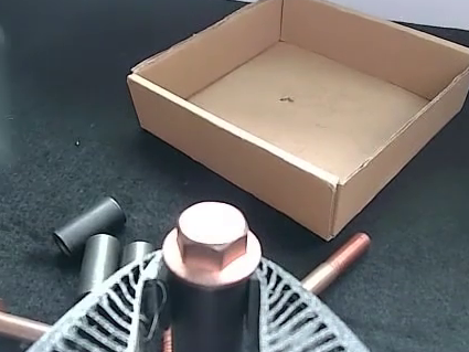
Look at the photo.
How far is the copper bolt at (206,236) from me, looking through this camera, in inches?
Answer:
Approx. 4.4 inches.
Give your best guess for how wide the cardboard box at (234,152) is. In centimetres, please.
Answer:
Approx. 16.9 centimetres.
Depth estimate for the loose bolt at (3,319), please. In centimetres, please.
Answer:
Approx. 21.8 centimetres.
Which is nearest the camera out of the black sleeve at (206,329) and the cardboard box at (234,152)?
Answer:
The black sleeve.
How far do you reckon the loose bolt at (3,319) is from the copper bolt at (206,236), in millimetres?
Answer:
Approx. 150 millimetres.
